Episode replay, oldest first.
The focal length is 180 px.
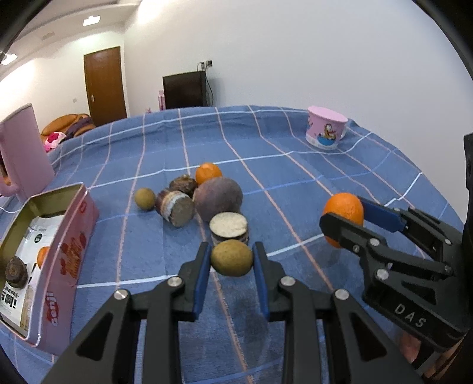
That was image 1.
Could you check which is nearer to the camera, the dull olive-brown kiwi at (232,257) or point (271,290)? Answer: Point (271,290).
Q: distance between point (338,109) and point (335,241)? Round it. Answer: Roughly 104 cm.
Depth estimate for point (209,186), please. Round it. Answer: Roughly 17 cm.
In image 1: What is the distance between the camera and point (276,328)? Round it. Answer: Roughly 11 cm.
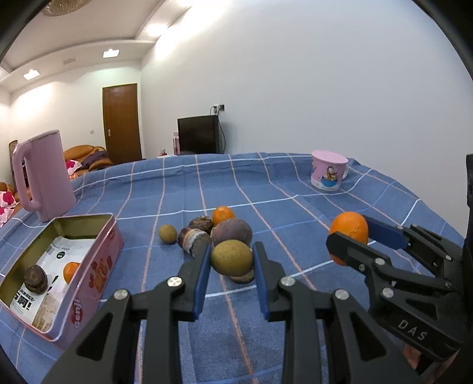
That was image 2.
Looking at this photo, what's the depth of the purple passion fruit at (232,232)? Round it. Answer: Roughly 20 cm.
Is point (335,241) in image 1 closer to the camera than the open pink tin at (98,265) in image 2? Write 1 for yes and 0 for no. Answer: 1
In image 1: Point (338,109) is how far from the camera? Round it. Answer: Roughly 81 cm.
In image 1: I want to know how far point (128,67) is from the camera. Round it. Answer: Roughly 261 cm.
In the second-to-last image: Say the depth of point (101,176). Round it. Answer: Roughly 27 cm.
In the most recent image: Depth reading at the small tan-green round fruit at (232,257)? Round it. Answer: Roughly 11 cm.
